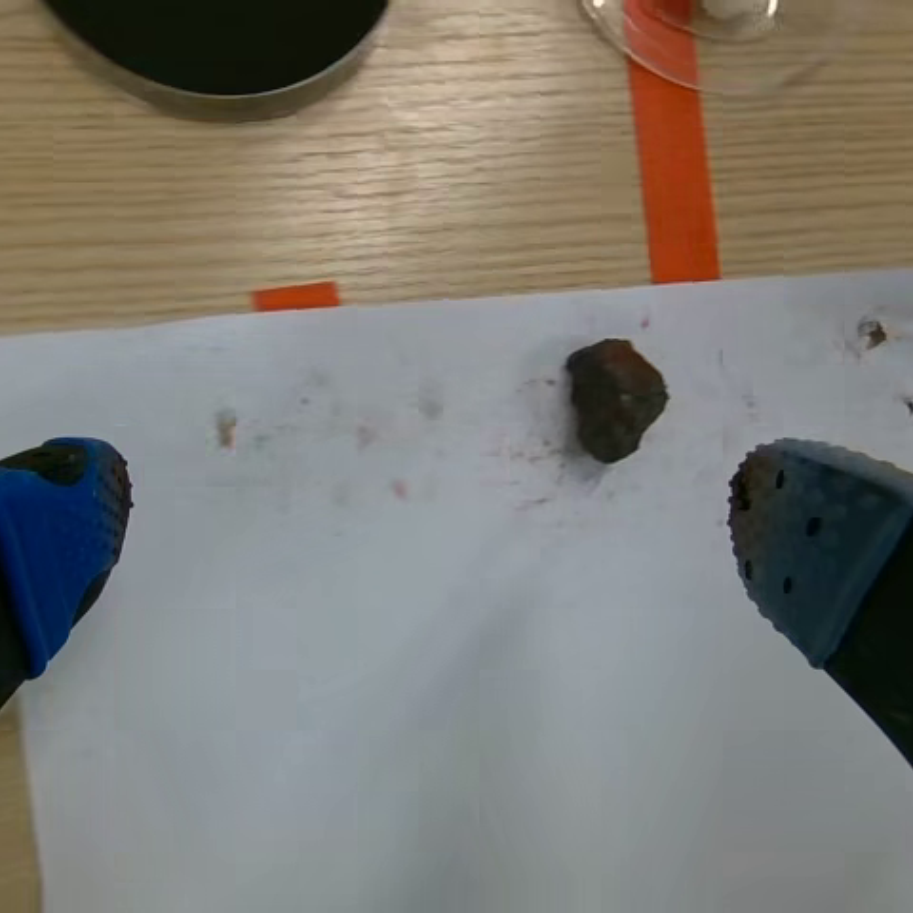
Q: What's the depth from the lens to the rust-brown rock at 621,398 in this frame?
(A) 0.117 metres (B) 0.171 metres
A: B
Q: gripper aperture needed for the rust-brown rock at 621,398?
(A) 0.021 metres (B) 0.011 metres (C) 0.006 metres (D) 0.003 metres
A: A
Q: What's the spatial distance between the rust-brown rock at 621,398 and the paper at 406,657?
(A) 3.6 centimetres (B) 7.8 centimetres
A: B
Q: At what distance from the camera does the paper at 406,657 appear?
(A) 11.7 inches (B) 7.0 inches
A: B
